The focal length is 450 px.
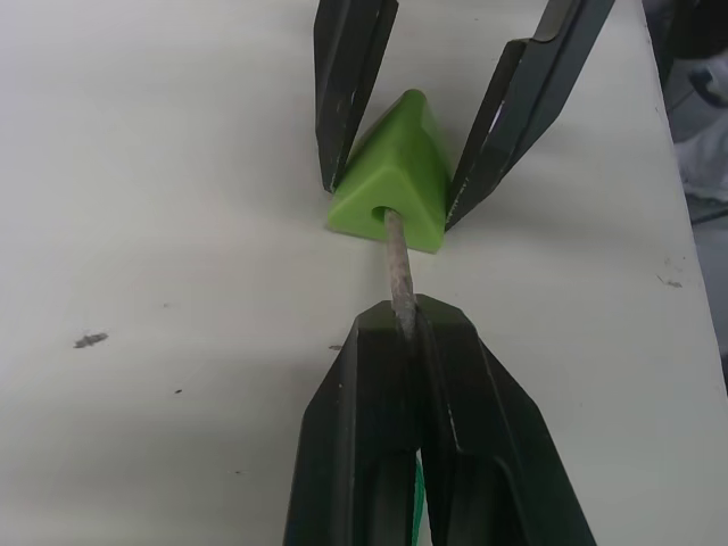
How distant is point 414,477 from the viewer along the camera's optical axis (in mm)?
61

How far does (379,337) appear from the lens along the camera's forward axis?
0.075 meters

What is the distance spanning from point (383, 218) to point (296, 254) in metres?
0.025

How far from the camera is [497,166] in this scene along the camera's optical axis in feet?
0.348

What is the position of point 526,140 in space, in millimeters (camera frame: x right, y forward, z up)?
(37, 103, 30)

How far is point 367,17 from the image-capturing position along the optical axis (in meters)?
0.096

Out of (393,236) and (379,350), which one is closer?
(379,350)

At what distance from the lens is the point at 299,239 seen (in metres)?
0.122

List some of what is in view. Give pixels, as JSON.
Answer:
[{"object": "lace", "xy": [395, 267]}]

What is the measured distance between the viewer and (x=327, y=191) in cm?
12.9

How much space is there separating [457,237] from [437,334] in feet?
0.196

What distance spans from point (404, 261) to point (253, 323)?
0.041 metres

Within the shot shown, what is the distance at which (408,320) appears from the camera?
0.085 metres

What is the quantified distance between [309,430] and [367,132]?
0.285 ft

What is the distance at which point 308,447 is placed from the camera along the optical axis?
0.062 m

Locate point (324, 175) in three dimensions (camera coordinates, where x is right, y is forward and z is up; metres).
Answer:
(-0.010, 0.117, 0.025)
